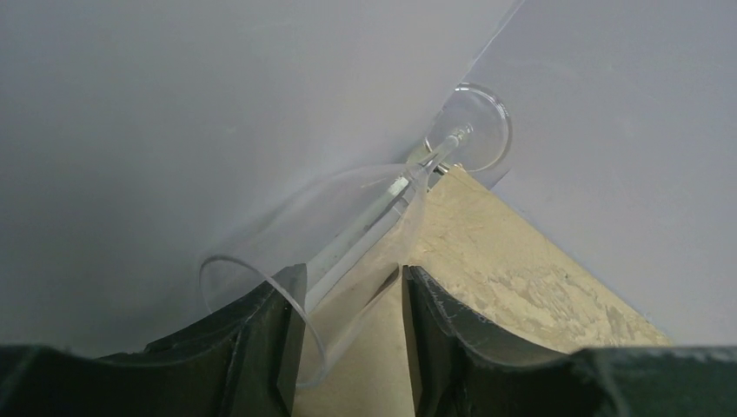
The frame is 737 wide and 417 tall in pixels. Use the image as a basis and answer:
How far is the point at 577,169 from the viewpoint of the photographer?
0.244m

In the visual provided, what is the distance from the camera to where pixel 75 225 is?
0.072m

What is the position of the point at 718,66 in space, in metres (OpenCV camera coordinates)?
(0.175, -0.073, 0.189)

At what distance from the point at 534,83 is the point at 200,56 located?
8.58 inches

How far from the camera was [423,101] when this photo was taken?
0.214 m

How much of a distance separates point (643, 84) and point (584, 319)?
0.142 metres

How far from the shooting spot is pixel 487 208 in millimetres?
262

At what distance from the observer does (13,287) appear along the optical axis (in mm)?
70

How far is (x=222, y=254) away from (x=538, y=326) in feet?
0.579

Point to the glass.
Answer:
(348, 235)

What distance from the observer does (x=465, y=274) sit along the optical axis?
213mm

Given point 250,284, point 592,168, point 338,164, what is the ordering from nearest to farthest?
point 250,284, point 338,164, point 592,168

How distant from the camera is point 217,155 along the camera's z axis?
94mm

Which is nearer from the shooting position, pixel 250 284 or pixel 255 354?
pixel 255 354

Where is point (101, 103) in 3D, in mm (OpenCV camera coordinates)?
(-45, -17, 61)

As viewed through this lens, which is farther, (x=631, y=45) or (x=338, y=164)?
(x=631, y=45)

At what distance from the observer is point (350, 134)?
15.8 cm

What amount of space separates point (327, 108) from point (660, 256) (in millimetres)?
242
